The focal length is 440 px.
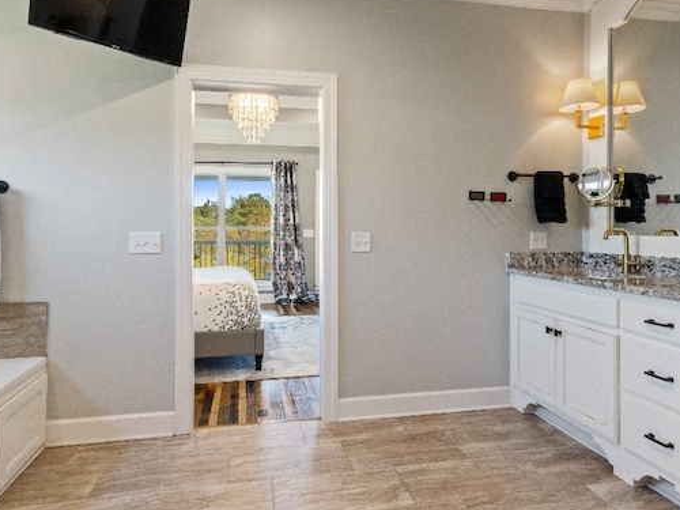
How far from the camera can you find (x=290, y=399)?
3.06 meters

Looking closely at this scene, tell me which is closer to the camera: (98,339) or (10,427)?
(10,427)

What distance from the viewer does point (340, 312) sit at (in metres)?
2.67

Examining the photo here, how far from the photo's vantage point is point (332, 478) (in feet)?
6.71

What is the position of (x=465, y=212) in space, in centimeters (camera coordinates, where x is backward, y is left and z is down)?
(-285, -81, -27)

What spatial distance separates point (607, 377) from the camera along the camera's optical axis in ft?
6.94

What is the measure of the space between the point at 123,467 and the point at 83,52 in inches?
86.3

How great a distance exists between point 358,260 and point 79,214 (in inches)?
63.0

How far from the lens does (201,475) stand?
2.06m

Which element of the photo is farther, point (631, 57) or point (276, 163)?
point (276, 163)

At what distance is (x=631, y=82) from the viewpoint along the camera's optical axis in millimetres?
2679

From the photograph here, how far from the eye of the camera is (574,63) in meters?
2.98

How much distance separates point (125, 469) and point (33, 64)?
7.12 ft

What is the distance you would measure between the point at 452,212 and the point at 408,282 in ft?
1.74

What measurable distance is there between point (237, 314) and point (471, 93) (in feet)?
7.89

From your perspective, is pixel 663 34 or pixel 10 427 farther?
pixel 663 34

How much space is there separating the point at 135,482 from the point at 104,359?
722 mm

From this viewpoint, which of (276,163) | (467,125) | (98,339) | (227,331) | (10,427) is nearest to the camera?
(10,427)

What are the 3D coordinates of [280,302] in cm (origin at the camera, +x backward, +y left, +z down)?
(-707, 96, 77)

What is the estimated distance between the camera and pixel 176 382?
2.48 metres

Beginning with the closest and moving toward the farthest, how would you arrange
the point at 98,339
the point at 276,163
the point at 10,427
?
the point at 10,427, the point at 98,339, the point at 276,163

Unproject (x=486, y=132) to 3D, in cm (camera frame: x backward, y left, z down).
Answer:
(-286, -94, -79)

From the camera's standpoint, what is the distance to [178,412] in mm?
2479
